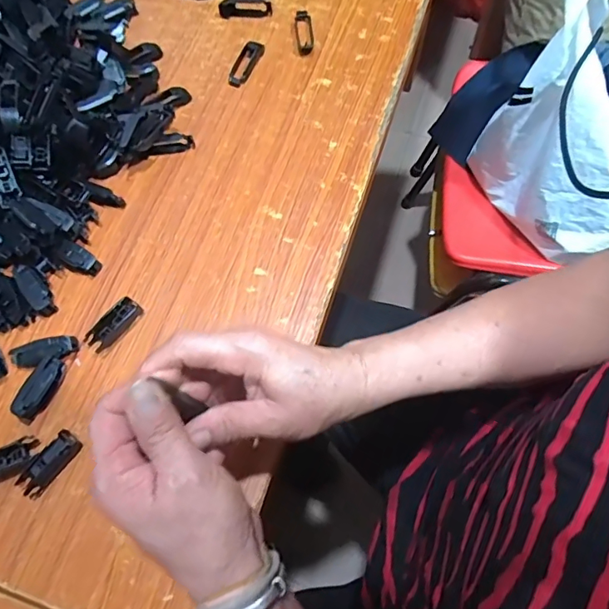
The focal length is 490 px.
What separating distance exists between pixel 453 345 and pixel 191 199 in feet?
0.87

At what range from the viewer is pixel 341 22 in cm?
50.8

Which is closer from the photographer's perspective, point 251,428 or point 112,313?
point 251,428

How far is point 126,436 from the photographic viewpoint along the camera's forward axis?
26.2 cm

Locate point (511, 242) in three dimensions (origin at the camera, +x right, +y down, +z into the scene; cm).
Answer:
(26.2, -7.9, 61.7)

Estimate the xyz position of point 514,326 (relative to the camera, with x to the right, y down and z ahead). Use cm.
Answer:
(14.2, 1.5, 32.8)

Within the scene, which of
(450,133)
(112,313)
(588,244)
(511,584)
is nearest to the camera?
(511,584)

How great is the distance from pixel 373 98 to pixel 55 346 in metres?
0.36

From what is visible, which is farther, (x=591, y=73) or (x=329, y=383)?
(x=591, y=73)

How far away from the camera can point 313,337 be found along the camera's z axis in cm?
39.3

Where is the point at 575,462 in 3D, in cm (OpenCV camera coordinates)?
(13.8, 8.1, 24.9)

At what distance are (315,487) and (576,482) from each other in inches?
28.11

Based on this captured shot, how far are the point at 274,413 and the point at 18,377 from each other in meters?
0.23

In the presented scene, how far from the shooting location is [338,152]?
0.45 m

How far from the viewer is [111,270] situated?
0.42 metres

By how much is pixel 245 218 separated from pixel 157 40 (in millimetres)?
244

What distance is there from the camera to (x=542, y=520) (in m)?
0.25

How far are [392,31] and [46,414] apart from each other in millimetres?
485

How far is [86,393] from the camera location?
1.255 ft

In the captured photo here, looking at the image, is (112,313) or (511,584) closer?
(511,584)

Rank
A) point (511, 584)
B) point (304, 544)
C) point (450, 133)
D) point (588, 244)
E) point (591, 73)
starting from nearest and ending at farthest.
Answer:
point (511, 584) < point (591, 73) < point (588, 244) < point (450, 133) < point (304, 544)

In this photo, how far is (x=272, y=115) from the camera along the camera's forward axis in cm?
47.4

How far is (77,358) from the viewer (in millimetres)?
394
